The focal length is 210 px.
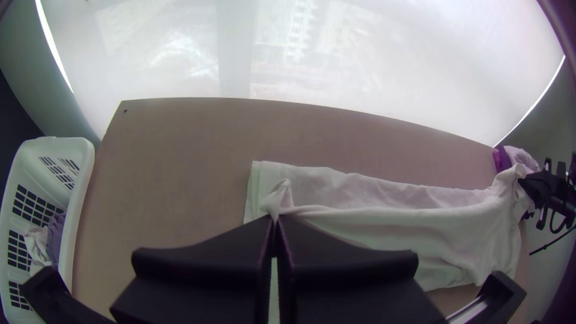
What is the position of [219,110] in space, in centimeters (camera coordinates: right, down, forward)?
(-7.9, -8.1, 28.8)

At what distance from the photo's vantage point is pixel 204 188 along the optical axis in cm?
23.0

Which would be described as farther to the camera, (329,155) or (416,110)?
(416,110)

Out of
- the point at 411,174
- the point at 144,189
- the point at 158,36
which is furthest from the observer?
the point at 158,36

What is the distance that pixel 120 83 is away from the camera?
0.434 metres

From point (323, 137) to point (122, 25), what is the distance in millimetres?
505

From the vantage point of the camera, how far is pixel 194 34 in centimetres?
36.9

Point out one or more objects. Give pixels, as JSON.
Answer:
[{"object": "white laundry basket", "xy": [84, 180]}]

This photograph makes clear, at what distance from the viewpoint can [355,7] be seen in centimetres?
32.6

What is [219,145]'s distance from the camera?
26.0 cm

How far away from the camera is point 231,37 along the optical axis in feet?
1.281

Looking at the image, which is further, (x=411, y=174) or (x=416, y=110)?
(x=416, y=110)

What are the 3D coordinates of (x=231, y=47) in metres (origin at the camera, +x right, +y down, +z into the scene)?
(-0.095, -0.273, 0.412)

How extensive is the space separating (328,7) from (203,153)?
392 mm

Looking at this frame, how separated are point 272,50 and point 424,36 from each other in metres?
0.414

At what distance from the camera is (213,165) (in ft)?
0.804

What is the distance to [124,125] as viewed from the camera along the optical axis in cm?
25.8

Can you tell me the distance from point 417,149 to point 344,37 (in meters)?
0.299
